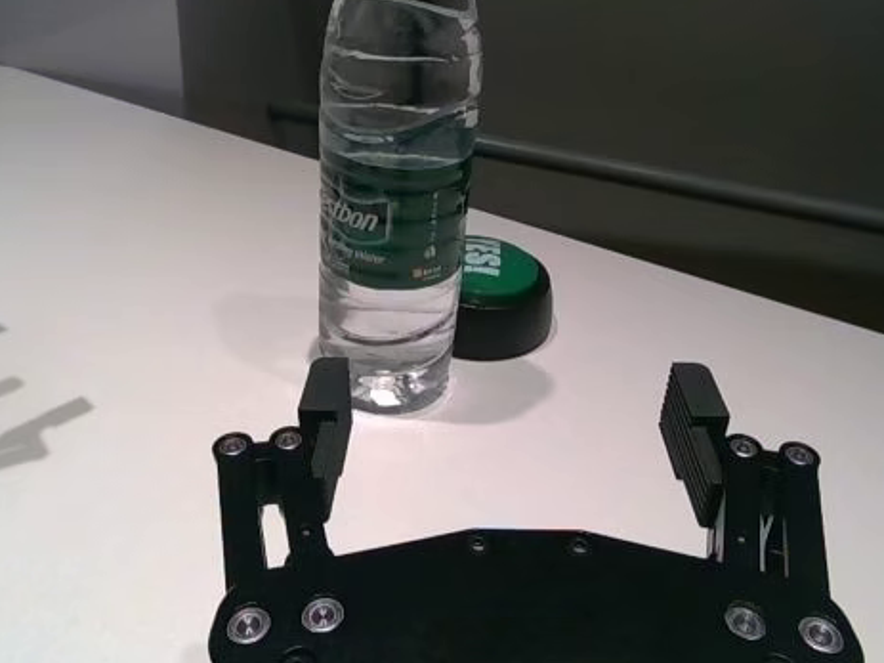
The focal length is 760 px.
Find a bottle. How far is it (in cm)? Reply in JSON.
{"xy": [401, 50], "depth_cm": 26.2}
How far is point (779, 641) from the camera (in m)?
0.100
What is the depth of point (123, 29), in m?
0.651
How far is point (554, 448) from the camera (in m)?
0.335
